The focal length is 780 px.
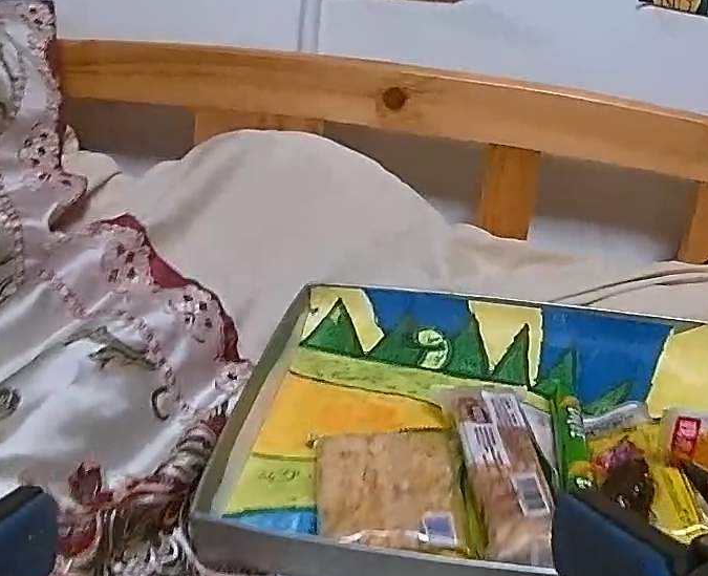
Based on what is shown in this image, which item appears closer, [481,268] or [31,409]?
[31,409]

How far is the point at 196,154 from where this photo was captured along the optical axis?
630mm

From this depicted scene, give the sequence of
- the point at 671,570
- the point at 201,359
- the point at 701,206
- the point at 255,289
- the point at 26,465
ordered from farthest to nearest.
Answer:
1. the point at 701,206
2. the point at 255,289
3. the point at 201,359
4. the point at 26,465
5. the point at 671,570

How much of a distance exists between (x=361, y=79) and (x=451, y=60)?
0.10 m

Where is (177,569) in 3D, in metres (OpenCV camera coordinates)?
(-0.087, 0.141, 0.365)

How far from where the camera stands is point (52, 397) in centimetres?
40.3

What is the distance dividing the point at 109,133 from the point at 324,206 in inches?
9.68

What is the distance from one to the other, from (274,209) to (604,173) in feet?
0.96

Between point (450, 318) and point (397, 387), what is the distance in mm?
76

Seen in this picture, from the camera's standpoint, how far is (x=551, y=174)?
0.66 meters

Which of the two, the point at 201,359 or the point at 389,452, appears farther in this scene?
the point at 201,359

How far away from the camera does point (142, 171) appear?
2.359 ft

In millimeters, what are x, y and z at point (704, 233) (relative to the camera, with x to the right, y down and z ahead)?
(310, -49, 638)

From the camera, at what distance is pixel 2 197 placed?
1.733 feet

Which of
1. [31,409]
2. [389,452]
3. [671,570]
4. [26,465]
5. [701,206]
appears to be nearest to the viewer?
[671,570]

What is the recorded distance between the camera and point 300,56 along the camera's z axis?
656mm

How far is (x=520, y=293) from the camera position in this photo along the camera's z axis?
583 mm

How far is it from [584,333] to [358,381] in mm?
170

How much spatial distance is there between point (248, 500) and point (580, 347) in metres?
0.27

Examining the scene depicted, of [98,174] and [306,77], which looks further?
[306,77]

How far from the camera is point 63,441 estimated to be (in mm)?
386

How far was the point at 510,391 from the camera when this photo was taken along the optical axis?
46.6 cm

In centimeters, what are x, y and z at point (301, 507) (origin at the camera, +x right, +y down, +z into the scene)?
(-2.8, 12.0, 41.5)
